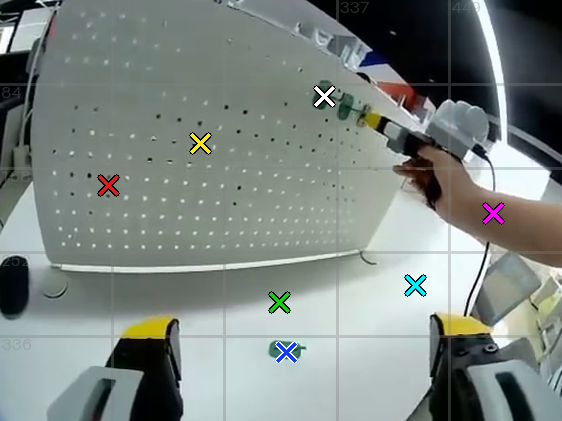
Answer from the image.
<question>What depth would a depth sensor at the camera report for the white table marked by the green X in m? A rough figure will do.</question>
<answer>Around 0.37 meters.</answer>
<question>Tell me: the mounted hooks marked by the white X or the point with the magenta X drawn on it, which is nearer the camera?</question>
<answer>The point with the magenta X drawn on it is nearer the lens.</answer>
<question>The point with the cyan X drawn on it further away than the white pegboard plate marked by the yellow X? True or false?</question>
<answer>True.</answer>
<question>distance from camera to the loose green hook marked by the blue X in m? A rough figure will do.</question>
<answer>It's 0.28 meters away.</answer>
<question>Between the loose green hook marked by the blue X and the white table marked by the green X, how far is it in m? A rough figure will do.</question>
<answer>roughly 0.10 meters</answer>
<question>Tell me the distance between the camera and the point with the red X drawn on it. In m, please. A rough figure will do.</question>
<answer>0.23 meters or so.</answer>
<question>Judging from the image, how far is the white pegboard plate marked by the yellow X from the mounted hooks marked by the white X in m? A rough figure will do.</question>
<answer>Just about 0.19 meters.</answer>
